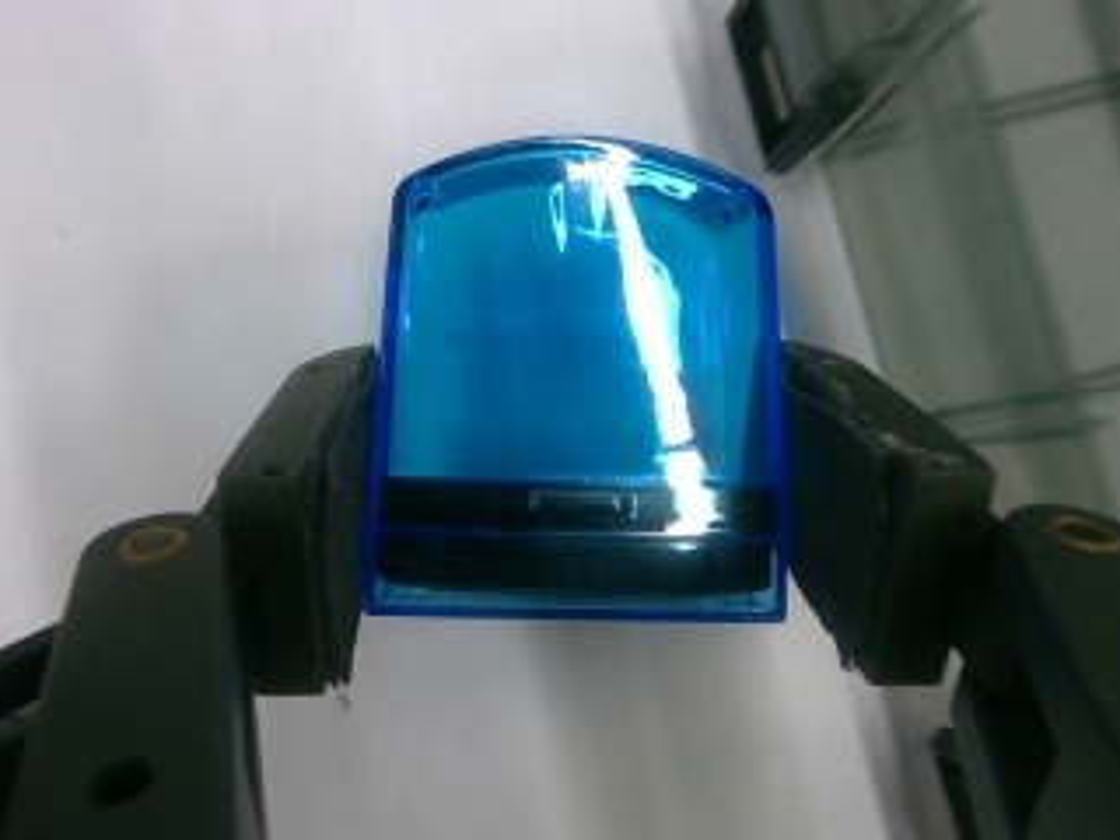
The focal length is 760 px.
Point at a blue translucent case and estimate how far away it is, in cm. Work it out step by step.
Position in the image: (579, 439)
Edge pixels: (573, 141), (573, 614)
Span in pixels = 614 - 141 = 473 px
True span: about 5.5 cm
Distance from the camera = focal length * true span / span in pixels = 760 * 5.5 / 473 = 8.8 cm
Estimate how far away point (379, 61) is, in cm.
12.7
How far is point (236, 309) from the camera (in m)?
0.12
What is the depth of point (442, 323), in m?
0.09
